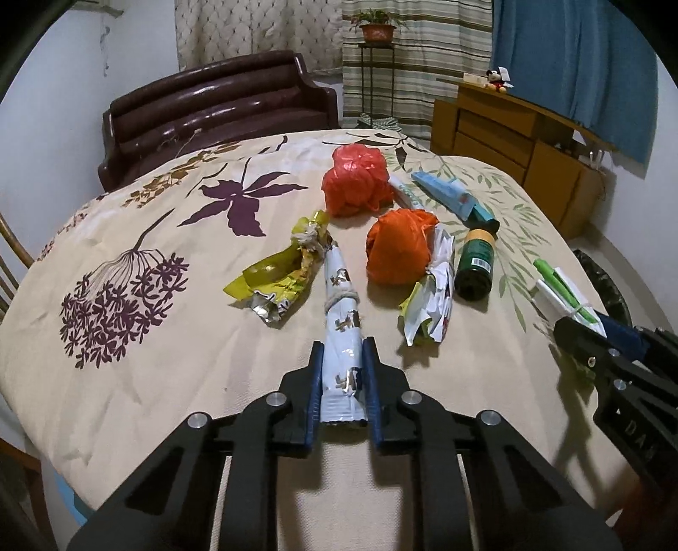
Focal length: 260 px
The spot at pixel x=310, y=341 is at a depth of 13.1 centimeters.
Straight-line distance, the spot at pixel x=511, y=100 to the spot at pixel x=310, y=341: 163.7 centimeters.
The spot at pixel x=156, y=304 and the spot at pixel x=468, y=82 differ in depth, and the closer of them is the spot at pixel x=156, y=304.
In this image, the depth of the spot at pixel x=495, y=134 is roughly 121.1 centimeters.
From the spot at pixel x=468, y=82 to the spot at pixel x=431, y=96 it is 63.2 centimeters.
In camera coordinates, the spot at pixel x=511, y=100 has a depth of 94.0 centimeters.
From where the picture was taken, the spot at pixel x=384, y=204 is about 21.9 centimeters away.
